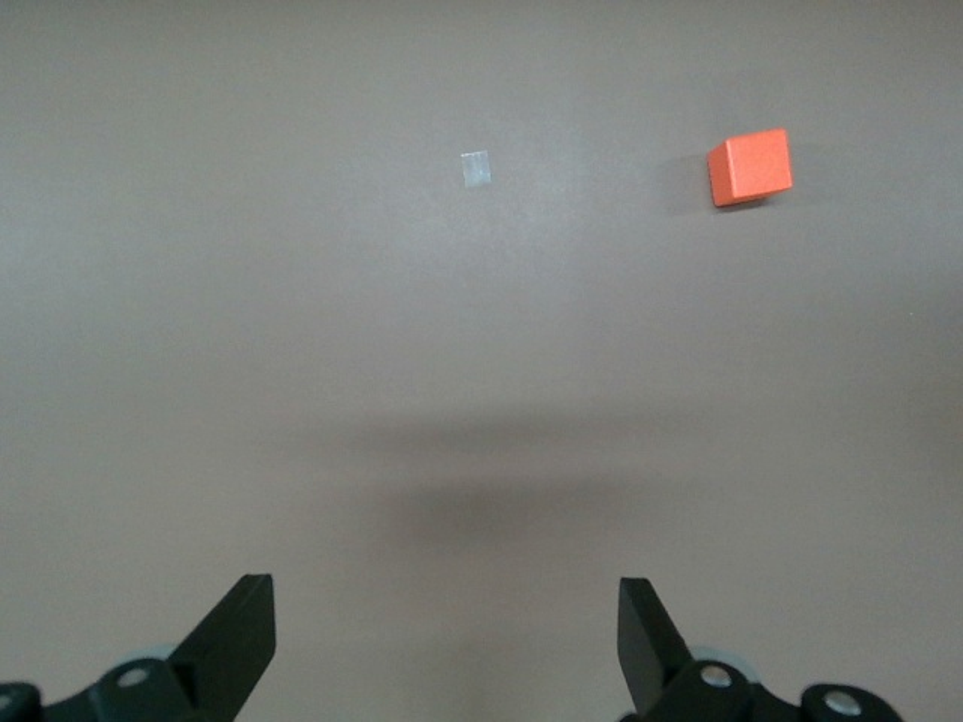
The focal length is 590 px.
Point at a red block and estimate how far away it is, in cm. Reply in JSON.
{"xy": [750, 169], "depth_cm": 48.2}
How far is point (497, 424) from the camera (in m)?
0.558
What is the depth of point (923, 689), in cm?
57.0
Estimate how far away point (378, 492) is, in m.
0.571
